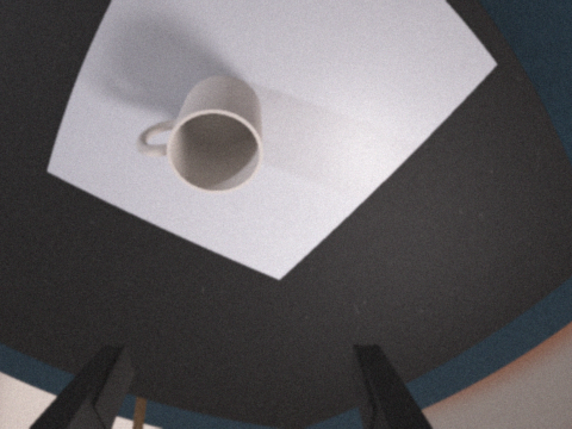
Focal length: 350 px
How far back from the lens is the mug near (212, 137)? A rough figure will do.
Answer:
It's about 34 cm away.
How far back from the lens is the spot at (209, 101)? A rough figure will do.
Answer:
It's about 26 cm away.
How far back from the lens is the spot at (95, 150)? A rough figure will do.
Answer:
It's about 34 cm away.
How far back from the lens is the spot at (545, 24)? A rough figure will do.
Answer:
It's about 109 cm away.
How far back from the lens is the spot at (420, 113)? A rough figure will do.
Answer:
It's about 35 cm away.
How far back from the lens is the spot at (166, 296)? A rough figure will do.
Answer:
It's about 51 cm away.
